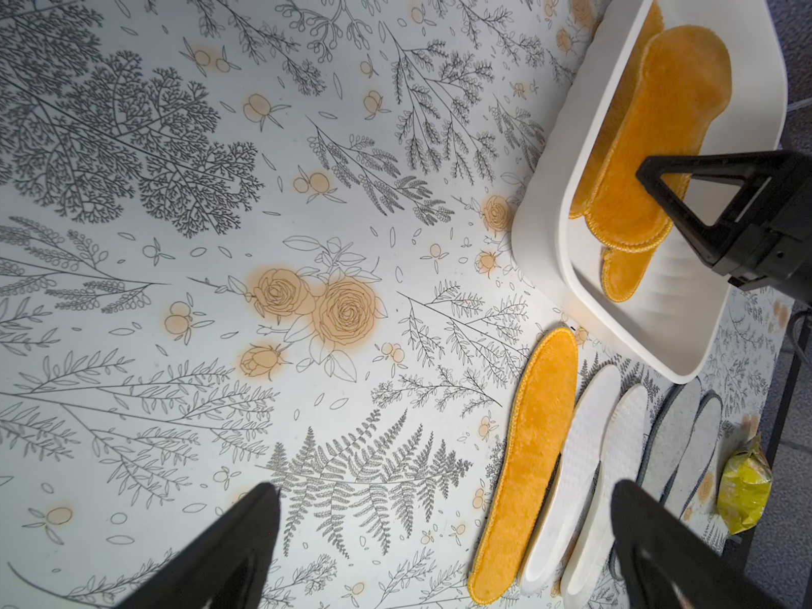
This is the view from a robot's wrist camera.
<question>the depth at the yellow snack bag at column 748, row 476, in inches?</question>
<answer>19.8 in</answer>
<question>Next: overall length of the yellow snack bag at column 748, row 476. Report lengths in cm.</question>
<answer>14.7 cm</answer>
